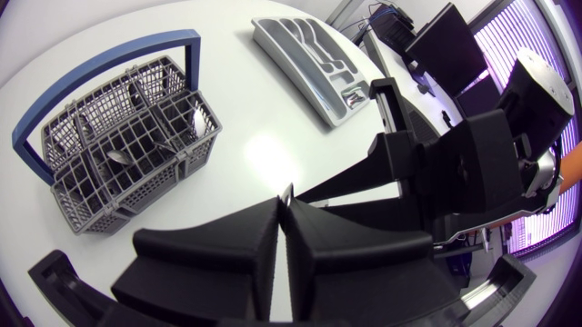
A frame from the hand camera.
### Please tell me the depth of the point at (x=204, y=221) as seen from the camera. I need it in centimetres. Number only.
28.8

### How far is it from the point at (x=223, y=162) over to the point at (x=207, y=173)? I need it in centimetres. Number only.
3.5

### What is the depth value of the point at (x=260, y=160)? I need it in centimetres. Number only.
37.5

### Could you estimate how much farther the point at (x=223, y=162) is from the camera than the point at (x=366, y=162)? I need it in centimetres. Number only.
22.4

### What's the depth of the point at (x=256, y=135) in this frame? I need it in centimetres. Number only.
39.5

